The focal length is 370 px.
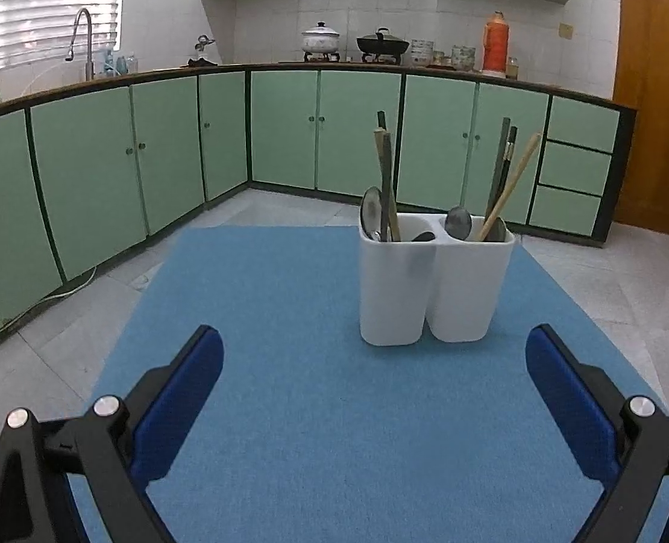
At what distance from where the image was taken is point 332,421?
30.1cm

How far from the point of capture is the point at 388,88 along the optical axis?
5.519 ft

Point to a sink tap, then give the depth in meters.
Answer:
(89,63), 1.313 meters

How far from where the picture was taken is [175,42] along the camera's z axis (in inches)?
74.50

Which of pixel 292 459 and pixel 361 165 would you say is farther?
pixel 361 165

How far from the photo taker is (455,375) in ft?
1.118

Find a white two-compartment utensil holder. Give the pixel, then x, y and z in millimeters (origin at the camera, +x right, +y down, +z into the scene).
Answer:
[441,288], at (103, 18, 351)

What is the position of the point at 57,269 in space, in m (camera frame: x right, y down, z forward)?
(-1.092, 0.030, 1.159)

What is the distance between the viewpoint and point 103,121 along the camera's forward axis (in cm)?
116.8

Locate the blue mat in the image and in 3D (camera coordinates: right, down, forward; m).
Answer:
(349, 436), at (0.009, 0.137, 0.287)

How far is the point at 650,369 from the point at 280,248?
125.4 centimetres

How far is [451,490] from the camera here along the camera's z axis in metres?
0.237

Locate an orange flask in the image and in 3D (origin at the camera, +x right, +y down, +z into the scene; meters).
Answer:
[496,41], at (0.763, -1.094, 1.404)

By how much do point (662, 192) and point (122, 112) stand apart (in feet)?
10.277

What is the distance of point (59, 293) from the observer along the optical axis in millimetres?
1200

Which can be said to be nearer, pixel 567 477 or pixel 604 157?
pixel 567 477

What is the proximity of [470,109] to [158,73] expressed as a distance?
1.477m

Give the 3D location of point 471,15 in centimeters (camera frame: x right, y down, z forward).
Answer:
(79.8, -153.7, 174.1)

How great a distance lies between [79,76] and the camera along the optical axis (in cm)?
133.2

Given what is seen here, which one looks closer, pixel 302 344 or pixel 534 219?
pixel 302 344

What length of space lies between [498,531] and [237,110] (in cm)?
220.9
